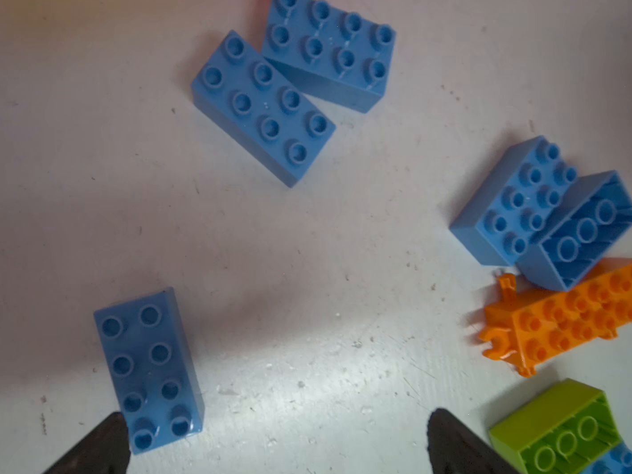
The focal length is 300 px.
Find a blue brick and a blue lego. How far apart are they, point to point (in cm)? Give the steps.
Blue brick: pixel (141, 334), depth ≈ 13.3 cm
Blue lego: pixel (245, 96), depth ≈ 13.4 cm
Difference in the image plane ≈ 11.0 cm
Depth difference = 13.4 − 13.3 = 0.1 cm
Distance = √(difference in the image plane² + depth difference²) = √(11.0² + 0.1²) = 11.0 cm
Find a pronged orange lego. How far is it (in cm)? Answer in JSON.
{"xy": [542, 323], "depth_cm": 16.4}
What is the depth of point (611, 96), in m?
0.193
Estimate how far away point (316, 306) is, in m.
0.165
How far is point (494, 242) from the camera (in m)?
0.161
